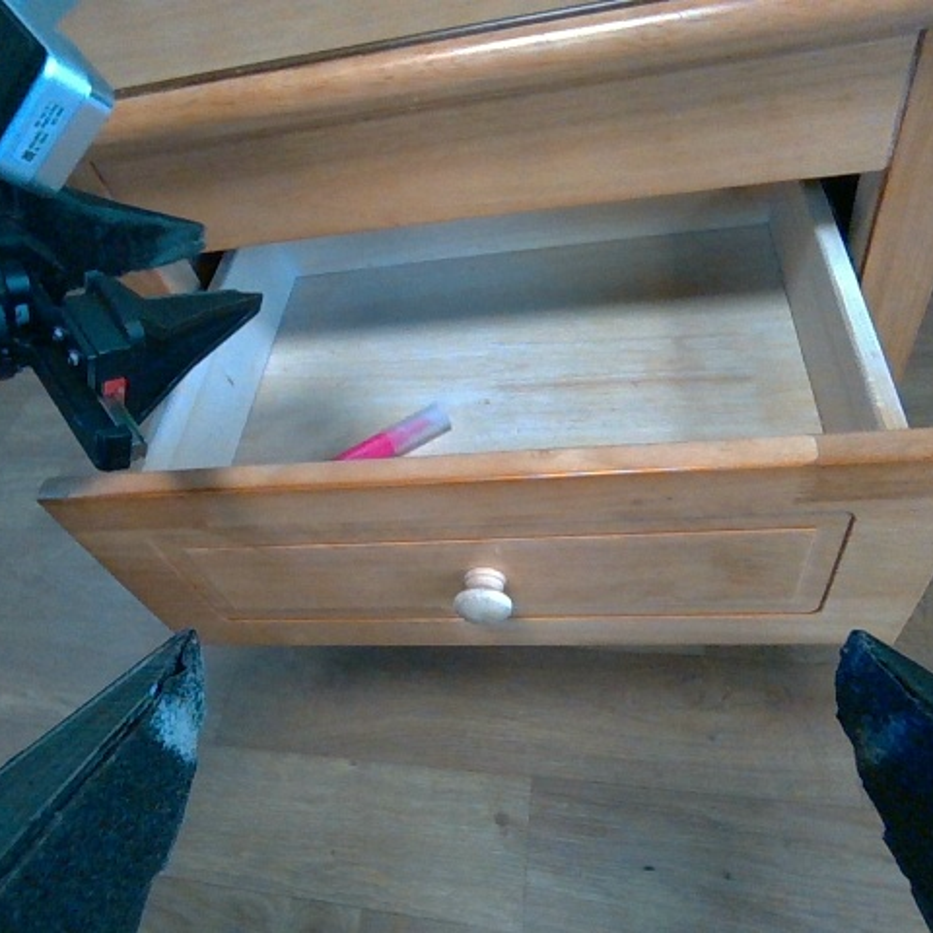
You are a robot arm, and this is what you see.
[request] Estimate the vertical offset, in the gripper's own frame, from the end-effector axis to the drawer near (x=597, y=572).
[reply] 12.7 centimetres down
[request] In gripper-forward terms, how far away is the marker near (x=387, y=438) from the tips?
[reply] about 32.0 centimetres
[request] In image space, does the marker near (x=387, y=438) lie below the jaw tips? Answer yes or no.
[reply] no
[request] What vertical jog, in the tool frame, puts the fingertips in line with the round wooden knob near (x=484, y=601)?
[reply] 13.6 centimetres down
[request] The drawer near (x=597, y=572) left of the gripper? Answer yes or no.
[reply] no
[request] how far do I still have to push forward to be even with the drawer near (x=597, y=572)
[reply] about 18.5 centimetres
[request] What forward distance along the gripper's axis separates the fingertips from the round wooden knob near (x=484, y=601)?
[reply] about 17.6 centimetres
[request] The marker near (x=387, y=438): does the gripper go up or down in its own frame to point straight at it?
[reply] down
